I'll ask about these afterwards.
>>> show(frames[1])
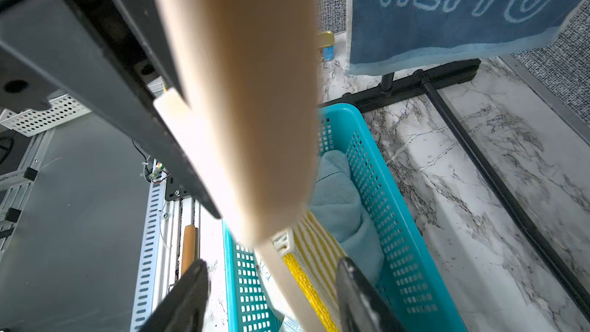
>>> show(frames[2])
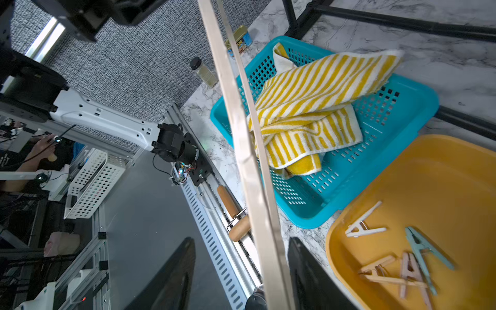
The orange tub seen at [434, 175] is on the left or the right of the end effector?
right

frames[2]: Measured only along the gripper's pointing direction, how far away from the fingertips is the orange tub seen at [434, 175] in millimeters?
172

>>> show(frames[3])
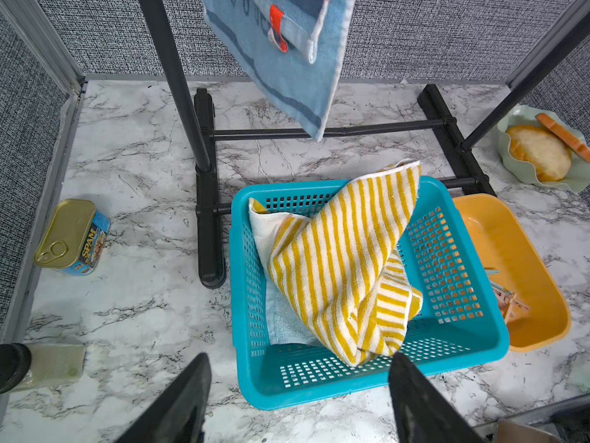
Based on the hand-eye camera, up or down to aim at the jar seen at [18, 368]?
down

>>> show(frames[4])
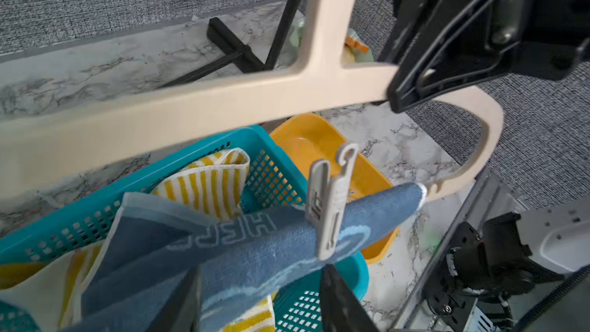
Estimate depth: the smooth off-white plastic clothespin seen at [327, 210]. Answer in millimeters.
135

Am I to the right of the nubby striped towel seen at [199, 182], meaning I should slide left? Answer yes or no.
Yes

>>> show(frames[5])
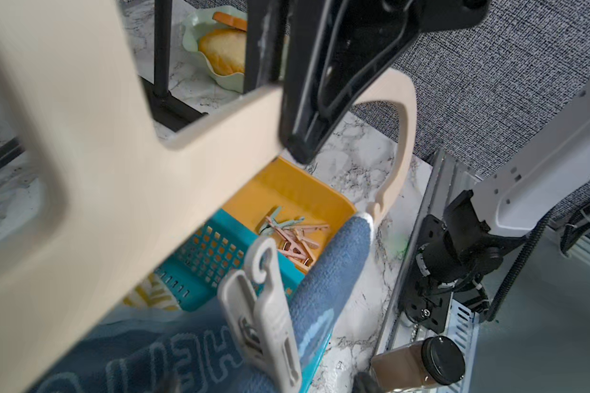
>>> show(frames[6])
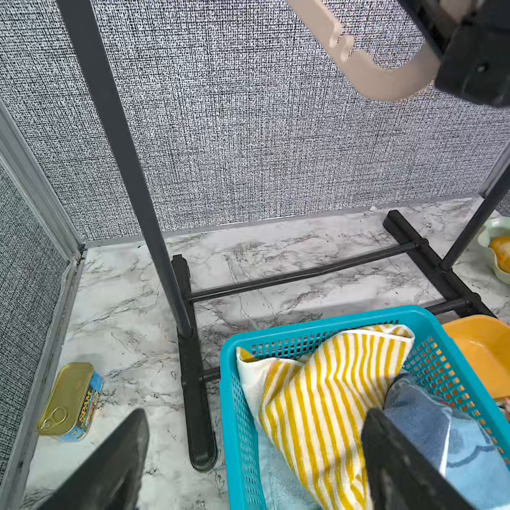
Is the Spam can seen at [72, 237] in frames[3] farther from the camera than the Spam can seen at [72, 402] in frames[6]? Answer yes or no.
No

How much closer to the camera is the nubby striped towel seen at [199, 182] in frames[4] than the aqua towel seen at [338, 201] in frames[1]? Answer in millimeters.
80

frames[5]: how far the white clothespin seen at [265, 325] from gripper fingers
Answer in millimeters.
17

